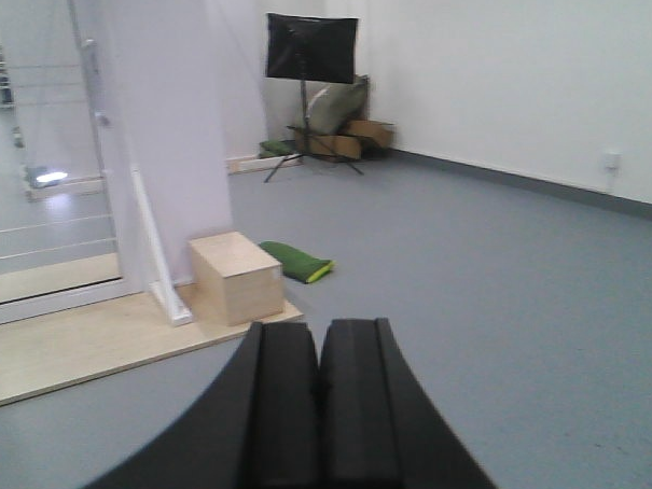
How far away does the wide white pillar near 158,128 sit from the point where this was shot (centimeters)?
225.0 centimeters, roughly.
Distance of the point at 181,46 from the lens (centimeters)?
It's about 221.9 centimeters away.
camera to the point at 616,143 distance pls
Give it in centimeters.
Its depth is about 344.9 centimeters.
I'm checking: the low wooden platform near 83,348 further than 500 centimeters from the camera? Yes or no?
No
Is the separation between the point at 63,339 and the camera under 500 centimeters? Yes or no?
Yes
